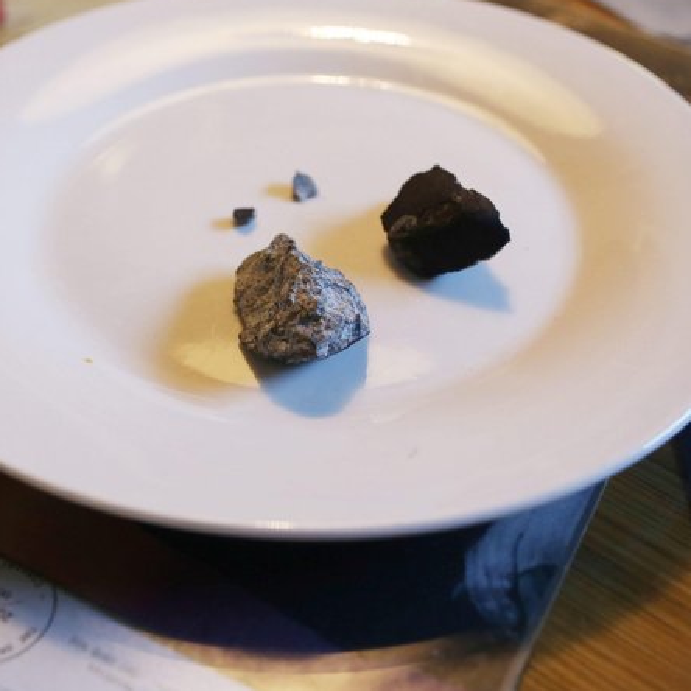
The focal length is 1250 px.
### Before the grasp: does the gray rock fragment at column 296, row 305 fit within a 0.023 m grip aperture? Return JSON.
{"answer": false}

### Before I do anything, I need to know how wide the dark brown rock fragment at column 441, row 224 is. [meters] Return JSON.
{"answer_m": 0.034}

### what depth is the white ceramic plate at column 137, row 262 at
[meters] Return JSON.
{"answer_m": 0.337}

